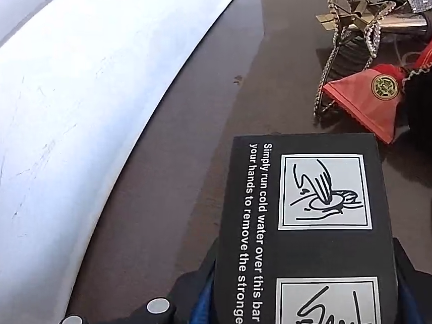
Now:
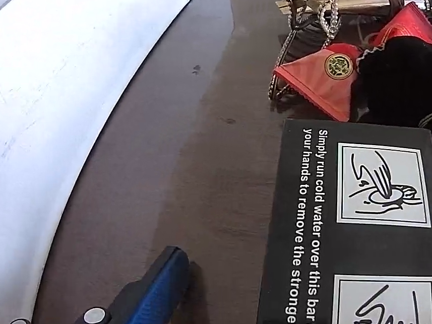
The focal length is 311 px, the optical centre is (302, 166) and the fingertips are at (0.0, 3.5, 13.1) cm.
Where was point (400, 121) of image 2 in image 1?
out of view
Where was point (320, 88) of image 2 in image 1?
[367, 107]
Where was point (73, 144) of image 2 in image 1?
[111, 151]
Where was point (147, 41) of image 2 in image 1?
[186, 48]
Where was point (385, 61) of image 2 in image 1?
[430, 84]
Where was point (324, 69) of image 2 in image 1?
[371, 89]
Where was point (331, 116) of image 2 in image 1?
[376, 135]
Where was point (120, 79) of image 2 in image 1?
[158, 86]
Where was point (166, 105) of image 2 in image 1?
[208, 114]
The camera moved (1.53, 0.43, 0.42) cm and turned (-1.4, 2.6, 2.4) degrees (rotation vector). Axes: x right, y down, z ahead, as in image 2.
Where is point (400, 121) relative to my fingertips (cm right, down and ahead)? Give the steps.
In image 1: out of view, so can't triangulate
Depth ≈ 14.1 cm
Right of the camera ≈ 4.6 cm
Down from the camera ≈ -2.2 cm
Offset = (right, down, depth) - fingertips = (4.6, -2.2, 14.1) - (0.0, 3.5, 13.1) = (4.6, -5.7, 1.0) cm
Is that point where the fingertips would close? no
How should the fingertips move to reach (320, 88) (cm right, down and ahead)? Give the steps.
In image 1: (367, 107)
Lens distortion: small
With the camera's turn undone = (367, 107) rotated by (1.4, -2.6, -2.4) degrees = (350, 97)
Shift in x = 350 - 320 = 30 px
Pixels from centre = 350 - 302 = 48 px
Depth = (focal length · move right - pixels from centre · move ahead) / shift = (311 · 1.53 - 48 · 0.42) / 30 = (475.83 - 20.16) / 30 = 455.67 / 30 = 15.2 cm
Right of the camera = (x - centre x) · depth / focal length = (320 - 302) · 15.2 / 311 = 0.9 cm
Down from the camera = (y - centre y) · depth / focal length = (88 - 166) · 15.2 / 311 = -3.8 cm
Offset = (right, down, depth) - fingertips = (0.9, -3.8, 15.2) - (0.0, 3.5, 13.1) = (0.9, -7.3, 2.1) cm
Is that point where the fingertips would close? no
